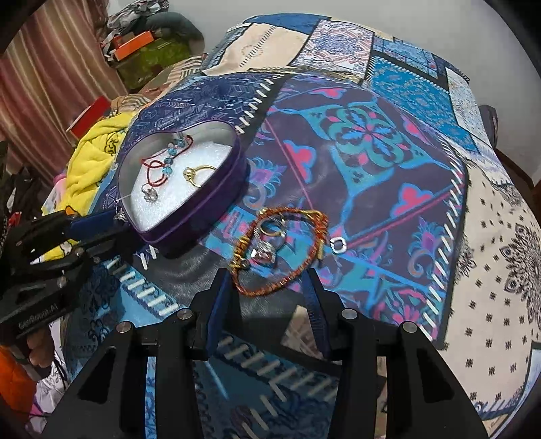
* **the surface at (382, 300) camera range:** 4 in
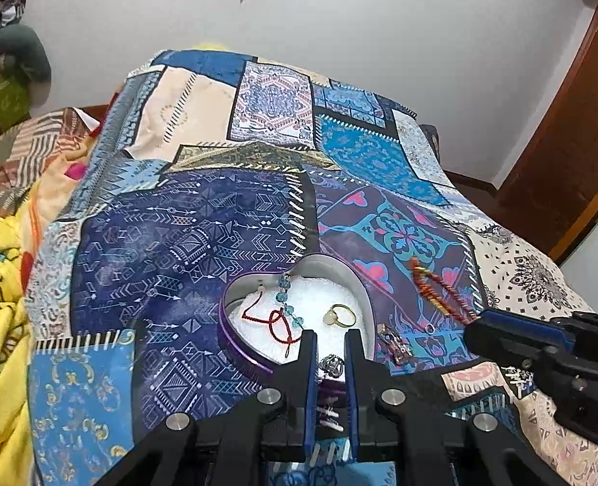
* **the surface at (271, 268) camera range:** 9 in
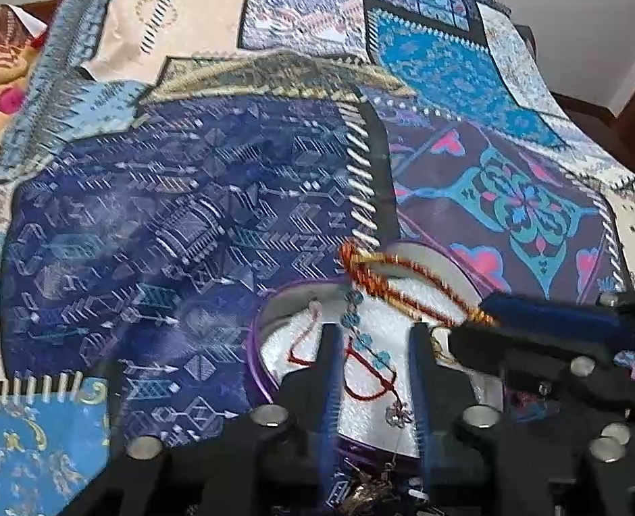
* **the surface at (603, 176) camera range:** 15 in
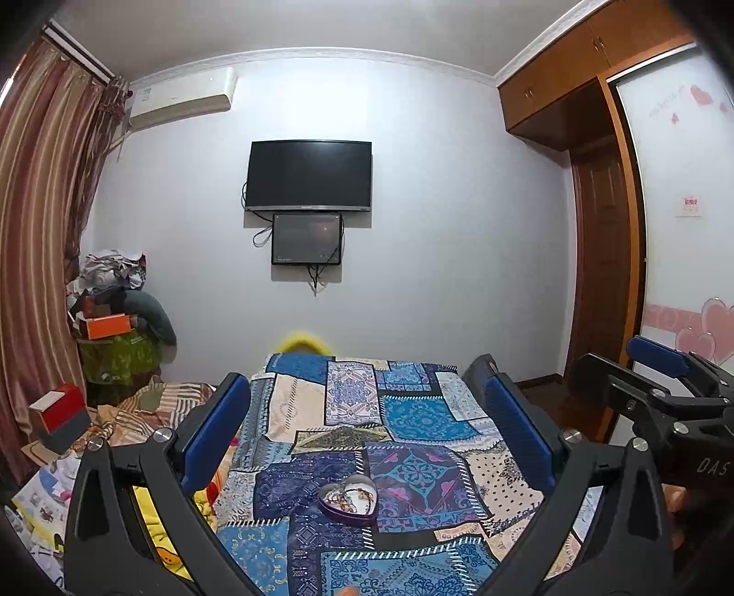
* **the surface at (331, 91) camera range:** 59 in
